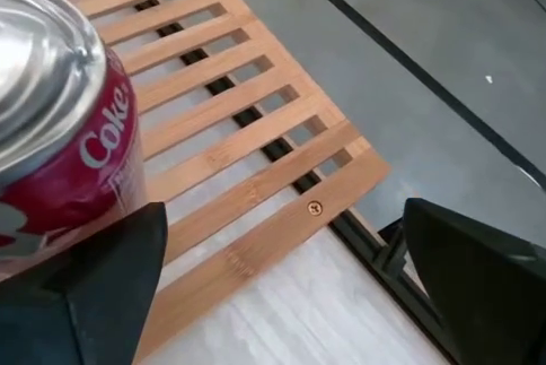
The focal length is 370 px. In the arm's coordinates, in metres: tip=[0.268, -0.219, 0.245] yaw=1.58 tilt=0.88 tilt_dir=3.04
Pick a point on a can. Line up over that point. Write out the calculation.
Can: pixel (1, 138)
Where the gripper would land: (245, 283)
Offset right in the image ~ -0.065 m
Offset up in the image ~ 0.002 m
Image right, in the arm's axes = (cos(yaw), sin(yaw)) = (cos(1.58), sin(1.58)) = (-0.009, 1.000)
Image up, in the arm's axes = (-sin(yaw), cos(yaw)) = (-1.000, -0.009)
Move = offset right * image right + offset up * image up = -0.065 * (-0.009, 1.000) + 0.002 * (-1.000, -0.009) = (-0.001, -0.065) m
Goal = tip + move = (0.268, -0.219) + (-0.001, -0.065) = (0.267, -0.284) m
Length of the move = sqrt((-0.001)**2 + (-0.065)**2) = 0.065 m
Already lined up (within 0.02 m)? 0.065 >= 0.02, so no
